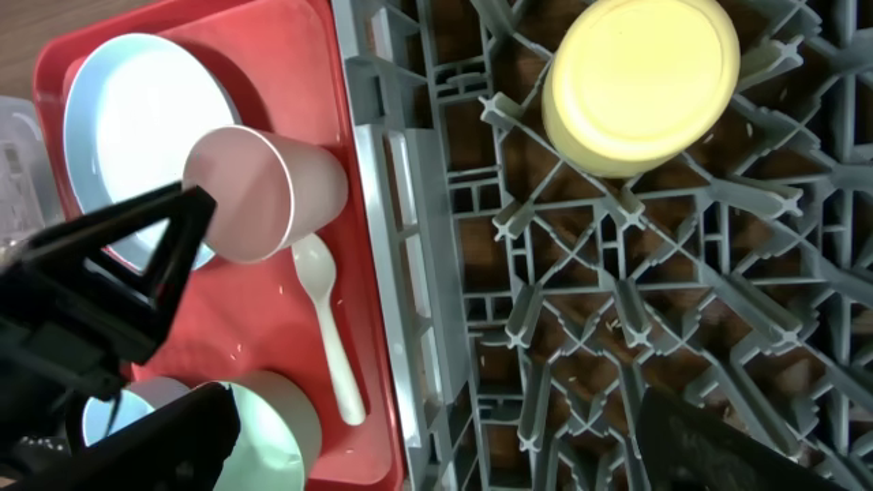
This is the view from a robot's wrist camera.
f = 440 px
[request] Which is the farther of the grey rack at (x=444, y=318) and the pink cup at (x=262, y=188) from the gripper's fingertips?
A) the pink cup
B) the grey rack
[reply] A) the pink cup
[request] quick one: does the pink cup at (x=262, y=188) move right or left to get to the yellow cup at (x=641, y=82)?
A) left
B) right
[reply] B) right
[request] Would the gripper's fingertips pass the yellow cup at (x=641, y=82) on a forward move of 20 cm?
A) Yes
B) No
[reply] A) Yes
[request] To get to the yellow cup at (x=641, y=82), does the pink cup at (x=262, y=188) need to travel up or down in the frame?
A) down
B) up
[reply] B) up
